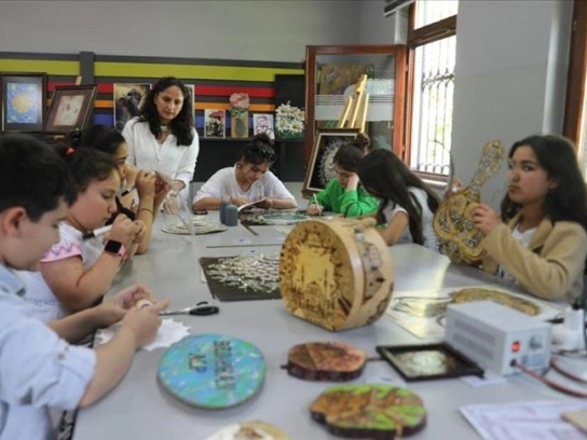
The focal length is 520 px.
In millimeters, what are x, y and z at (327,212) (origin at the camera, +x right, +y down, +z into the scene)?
(205, -43, 3211)

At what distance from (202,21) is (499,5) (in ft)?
9.30

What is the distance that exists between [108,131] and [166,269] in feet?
2.47

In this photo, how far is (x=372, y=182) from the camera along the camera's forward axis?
2.30m

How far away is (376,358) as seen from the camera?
1.06m

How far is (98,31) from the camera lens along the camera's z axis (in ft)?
15.8

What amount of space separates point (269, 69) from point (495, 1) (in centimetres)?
242

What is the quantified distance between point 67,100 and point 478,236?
11.1ft

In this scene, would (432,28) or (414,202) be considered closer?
(414,202)

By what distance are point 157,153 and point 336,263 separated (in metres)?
2.29

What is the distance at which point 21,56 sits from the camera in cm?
465

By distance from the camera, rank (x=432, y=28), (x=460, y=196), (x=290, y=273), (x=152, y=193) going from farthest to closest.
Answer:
(x=432, y=28)
(x=152, y=193)
(x=460, y=196)
(x=290, y=273)

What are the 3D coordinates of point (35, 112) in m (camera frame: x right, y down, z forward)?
(-2.35, -0.98, 4.63)

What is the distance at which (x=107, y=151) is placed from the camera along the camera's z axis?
2.07 m

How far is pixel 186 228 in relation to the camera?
2.51 m

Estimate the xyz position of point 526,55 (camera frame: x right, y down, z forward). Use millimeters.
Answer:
(1384, -982, 3207)

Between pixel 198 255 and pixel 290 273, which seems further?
pixel 198 255

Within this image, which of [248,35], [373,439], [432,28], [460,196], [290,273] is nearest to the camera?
[373,439]

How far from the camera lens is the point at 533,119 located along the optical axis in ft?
10.4

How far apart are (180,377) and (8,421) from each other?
0.31 meters

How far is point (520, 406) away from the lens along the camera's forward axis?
0.89m

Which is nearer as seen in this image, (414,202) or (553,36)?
(414,202)

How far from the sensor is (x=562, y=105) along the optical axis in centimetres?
311
